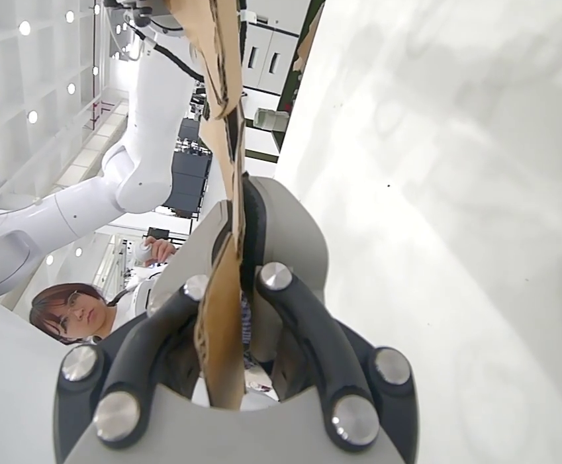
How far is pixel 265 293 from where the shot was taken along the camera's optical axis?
8.7 centimetres

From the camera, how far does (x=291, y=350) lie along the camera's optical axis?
84mm

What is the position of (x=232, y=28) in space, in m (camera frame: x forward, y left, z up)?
(0.085, 0.014, 0.060)

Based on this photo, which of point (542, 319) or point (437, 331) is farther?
point (437, 331)

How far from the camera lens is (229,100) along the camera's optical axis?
0.090 metres

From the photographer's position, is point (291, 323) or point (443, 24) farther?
point (443, 24)

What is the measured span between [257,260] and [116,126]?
743.9cm

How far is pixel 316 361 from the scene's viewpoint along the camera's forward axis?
7.2 cm

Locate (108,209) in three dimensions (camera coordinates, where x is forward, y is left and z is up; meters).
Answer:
(0.507, 0.298, 0.036)

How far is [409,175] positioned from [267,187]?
22.9 centimetres

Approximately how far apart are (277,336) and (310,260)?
27mm

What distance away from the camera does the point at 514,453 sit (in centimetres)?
19.1

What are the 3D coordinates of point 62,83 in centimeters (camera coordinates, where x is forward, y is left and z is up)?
(516.8, 413.4, 276.5)

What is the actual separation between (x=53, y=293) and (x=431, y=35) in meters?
1.103

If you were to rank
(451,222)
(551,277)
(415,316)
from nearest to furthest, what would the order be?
(551,277) → (451,222) → (415,316)

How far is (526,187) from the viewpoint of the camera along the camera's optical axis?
19.9 centimetres

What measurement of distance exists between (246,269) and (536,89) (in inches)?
8.55

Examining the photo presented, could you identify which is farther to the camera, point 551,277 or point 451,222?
point 451,222

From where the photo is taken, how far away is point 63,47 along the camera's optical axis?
498.6 centimetres

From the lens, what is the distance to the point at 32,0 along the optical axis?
157.34 inches

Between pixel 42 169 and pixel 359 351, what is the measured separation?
685.8 centimetres

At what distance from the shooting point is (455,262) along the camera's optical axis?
9.81 inches

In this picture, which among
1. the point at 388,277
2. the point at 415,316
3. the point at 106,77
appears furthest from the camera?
the point at 106,77
